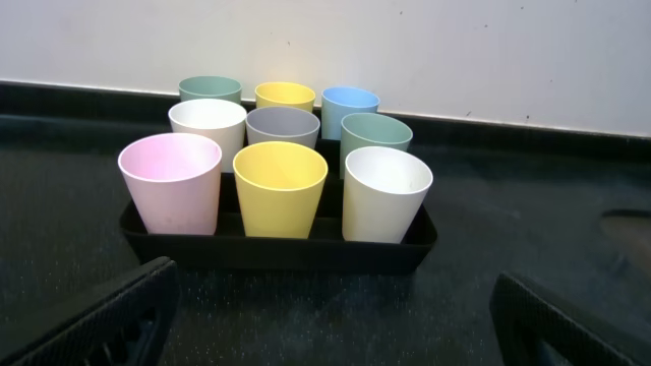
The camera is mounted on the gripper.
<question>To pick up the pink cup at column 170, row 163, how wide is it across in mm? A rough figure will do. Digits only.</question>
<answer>67</answer>
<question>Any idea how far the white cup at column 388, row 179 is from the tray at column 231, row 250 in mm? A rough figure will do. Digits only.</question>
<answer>149</answer>
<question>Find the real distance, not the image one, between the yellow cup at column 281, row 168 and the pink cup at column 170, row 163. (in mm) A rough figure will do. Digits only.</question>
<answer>95</answer>
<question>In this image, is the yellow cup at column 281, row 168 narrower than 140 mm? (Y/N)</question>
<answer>Y</answer>
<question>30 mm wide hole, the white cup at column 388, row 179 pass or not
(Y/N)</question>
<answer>N</answer>
